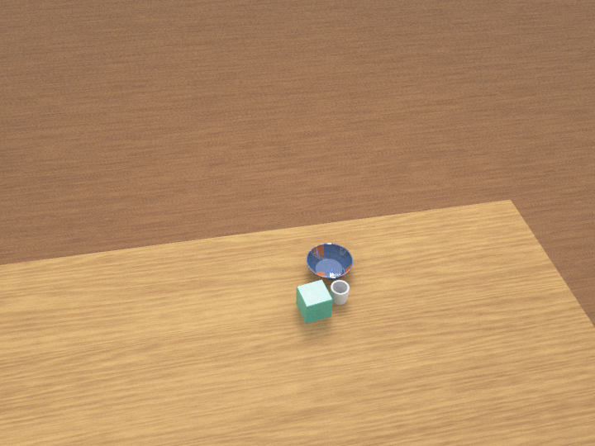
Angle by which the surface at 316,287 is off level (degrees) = 0
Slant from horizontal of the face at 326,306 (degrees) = 89
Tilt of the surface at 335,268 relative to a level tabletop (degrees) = 0
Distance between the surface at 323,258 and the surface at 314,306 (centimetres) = 16
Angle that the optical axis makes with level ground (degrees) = 44
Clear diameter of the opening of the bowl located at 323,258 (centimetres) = 9
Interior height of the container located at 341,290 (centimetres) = 3
